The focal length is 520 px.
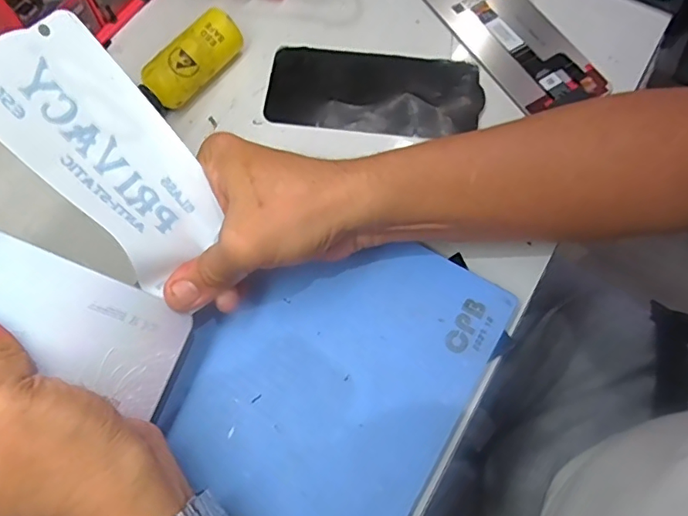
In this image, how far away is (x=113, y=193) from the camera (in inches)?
10.68

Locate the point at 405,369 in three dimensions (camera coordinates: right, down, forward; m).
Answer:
(0.038, 0.069, 0.322)

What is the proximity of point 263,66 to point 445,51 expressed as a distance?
0.144m

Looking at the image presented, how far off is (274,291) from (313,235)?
85mm

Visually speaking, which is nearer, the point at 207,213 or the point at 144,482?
the point at 144,482

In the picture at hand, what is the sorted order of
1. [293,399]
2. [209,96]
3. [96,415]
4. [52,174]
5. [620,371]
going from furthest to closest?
[620,371] → [209,96] → [293,399] → [52,174] → [96,415]

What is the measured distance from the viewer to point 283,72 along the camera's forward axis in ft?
1.325

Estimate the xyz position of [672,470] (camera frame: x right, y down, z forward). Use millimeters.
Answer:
(202, 131, 322)

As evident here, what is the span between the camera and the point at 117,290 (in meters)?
0.276

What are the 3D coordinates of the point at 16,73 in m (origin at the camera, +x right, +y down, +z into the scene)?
(-0.159, -0.089, 0.252)

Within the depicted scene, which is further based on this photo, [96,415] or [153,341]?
[153,341]

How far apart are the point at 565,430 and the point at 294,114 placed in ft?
1.167

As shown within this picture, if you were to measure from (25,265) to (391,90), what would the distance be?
0.273 metres

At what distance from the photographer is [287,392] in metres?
0.319

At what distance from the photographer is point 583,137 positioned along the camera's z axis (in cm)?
29.5

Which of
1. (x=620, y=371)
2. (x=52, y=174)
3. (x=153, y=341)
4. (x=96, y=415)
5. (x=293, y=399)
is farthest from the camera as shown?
(x=620, y=371)

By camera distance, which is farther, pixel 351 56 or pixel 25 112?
pixel 351 56

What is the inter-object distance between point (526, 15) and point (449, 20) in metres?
0.061

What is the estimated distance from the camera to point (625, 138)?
28.8 centimetres

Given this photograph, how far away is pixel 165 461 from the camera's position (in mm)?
255

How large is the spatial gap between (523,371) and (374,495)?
29.1 centimetres

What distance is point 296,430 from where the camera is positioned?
31.2 cm

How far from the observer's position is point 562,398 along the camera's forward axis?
483mm
